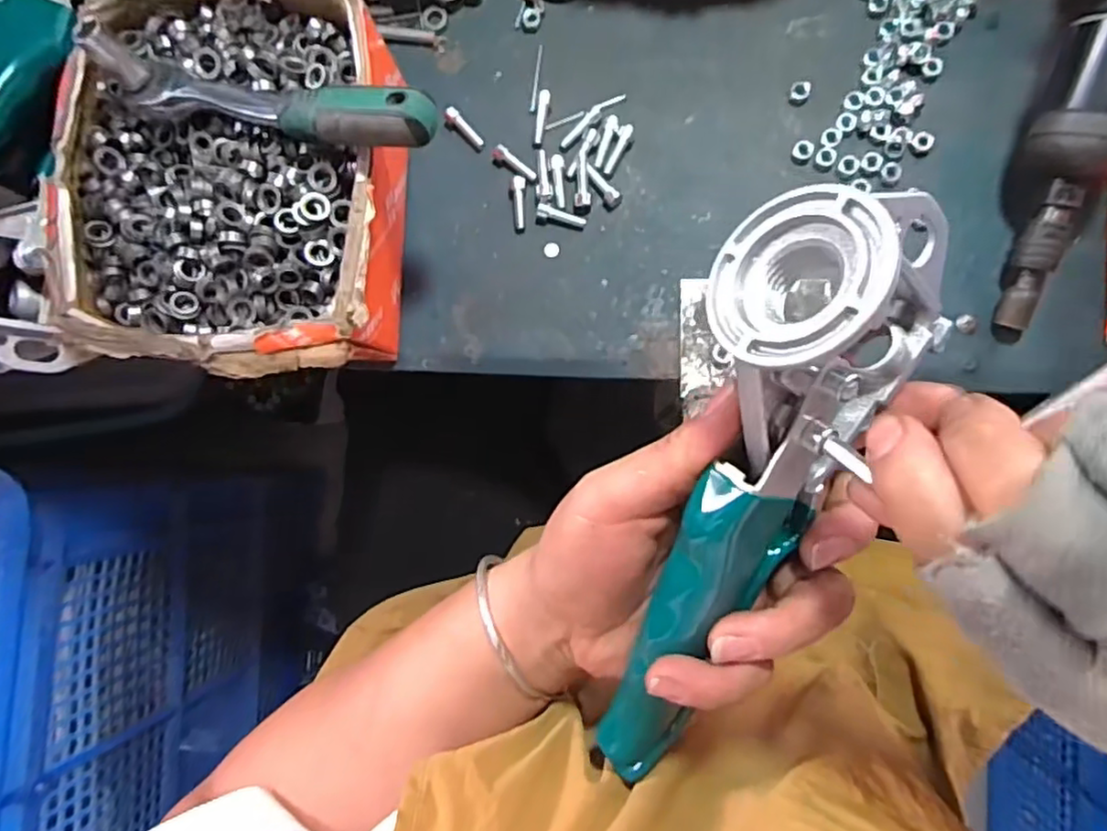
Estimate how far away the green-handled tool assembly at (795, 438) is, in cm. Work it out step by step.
Edge pixels: (927, 192), (610, 766)
Physical size parallel to the image plane: about 19.9 cm
Size in pixels = sqrt((927 - 610)^2 + (766 - 192)^2) = 656 px
Focal length: about 650 px
Depth = focal length * physical size / size in pixels = 650 * 19.9 / 656 = 19.7 cm
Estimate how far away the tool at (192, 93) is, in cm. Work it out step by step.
Edge pixels: (75, 43), (436, 115)
Physical size parallel to the image plane: about 15.2 cm
Size in pixels = sqrt((436 - 75)^2 + (115 - 43)^2) = 368 px
Depth = focal length * physical size / size in pixels = 650 * 15.2 / 368 = 26.8 cm
